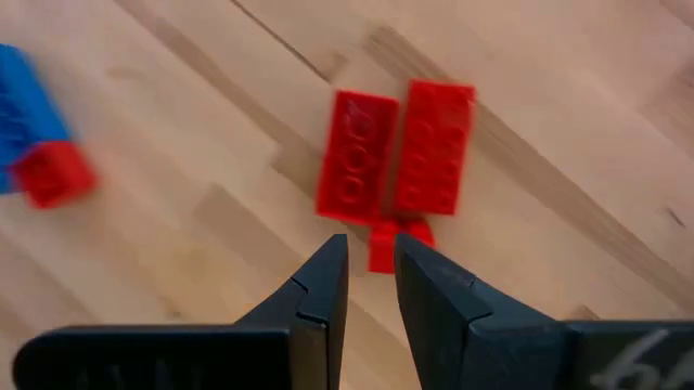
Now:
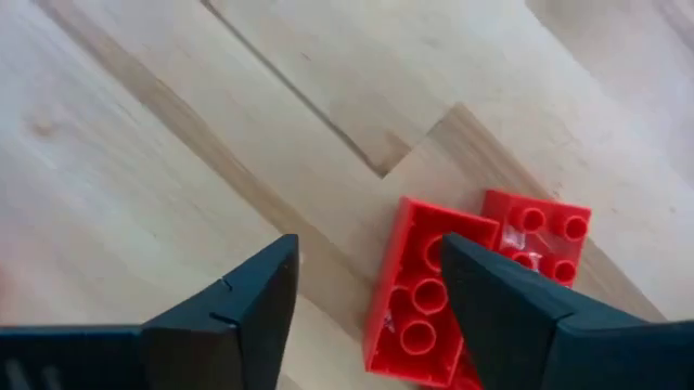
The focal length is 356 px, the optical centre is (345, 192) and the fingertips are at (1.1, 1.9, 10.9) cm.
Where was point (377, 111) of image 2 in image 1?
[322, 35]
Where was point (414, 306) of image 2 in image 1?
[346, 167]
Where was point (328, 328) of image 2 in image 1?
[292, 193]
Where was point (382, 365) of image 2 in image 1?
[325, 210]
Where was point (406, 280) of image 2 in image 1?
[341, 149]
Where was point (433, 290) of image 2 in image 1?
[360, 155]
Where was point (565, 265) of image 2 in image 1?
[456, 130]
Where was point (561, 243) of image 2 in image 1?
[453, 114]
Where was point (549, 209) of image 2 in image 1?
[444, 91]
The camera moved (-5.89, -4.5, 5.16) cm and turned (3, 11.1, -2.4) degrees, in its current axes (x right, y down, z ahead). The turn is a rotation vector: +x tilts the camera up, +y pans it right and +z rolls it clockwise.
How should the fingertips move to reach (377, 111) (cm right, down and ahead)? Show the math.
In image 1: (322, 35)
Lens distortion: small
Without the rotation = (322, 35) rotated by (-3, -11.1, 2.4) degrees = (259, 50)
Shift in x = 259 - 377 = -118 px
Pixels from centre = 259 - 345 = -86 px
Depth = (focal length · move right - pixels from centre · move ahead) / shift = (356 · (-5.89) - (-86) · 5.16) / (-118) = (-2096.84 - (-443.76)) / (-118) = -1653.08 / (-118) = 14.0 cm
Right of the camera = (x - centre x) · depth / focal length = (377 - 345) · 14.0 / 356 = 1.3 cm
Down from the camera = (y - centre y) · depth / focal length = (111 - 192) · 14.0 / 356 = -3.2 cm
From the fingertips = (right, down, depth) - fingertips = (1.3, -3.2, 14.0) - (1.1, 1.9, 10.9) = (0.2, -5.1, 3.1) cm
Would the fingertips close on that exact spot? no
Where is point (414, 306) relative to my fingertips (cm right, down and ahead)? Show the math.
In image 1: (346, 167)
Lens distortion: small
Without the rotation = (346, 167) rotated by (-3, -11.1, 2.4) degrees = (277, 184)
Shift in x = 277 - 414 = -137 px
Pixels from centre = 277 - 345 = -68 px
Depth = (focal length · move right - pixels from centre · move ahead) / shift = (356 · (-5.89) - (-68) · 5.16) / (-137) = (-2096.84 - (-350.88)) / (-137) = -1745.96 / (-137) = 12.7 cm
Right of the camera = (x - centre x) · depth / focal length = (414 - 345) · 12.7 / 356 = 2.5 cm
Down from the camera = (y - centre y) · depth / focal length = (306 - 192) · 12.7 / 356 = 4.1 cm
From the fingertips = (right, down, depth) - fingertips = (2.5, 4.1, 12.7) - (1.1, 1.9, 10.9) = (1.4, 2.2, 1.8) cm
Would the fingertips close on that exact spot? no
